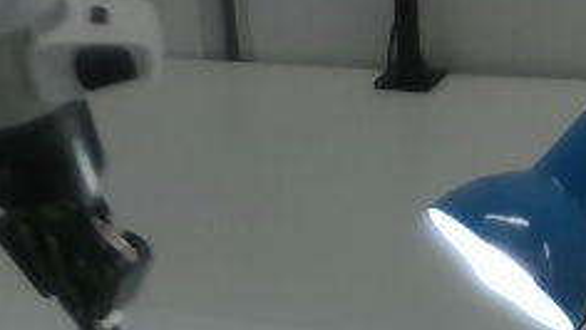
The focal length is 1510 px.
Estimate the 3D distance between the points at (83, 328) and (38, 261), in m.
0.05
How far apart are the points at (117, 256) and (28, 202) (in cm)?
5.8
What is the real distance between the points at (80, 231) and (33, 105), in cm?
8.4
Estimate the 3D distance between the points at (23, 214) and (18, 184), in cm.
5.9
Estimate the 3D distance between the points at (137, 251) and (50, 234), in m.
0.05
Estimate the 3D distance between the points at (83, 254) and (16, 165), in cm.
7.1
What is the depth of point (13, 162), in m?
0.82
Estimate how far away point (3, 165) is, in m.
0.82
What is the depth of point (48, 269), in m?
0.89
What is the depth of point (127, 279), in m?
0.87
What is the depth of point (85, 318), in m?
0.91
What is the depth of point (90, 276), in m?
0.89
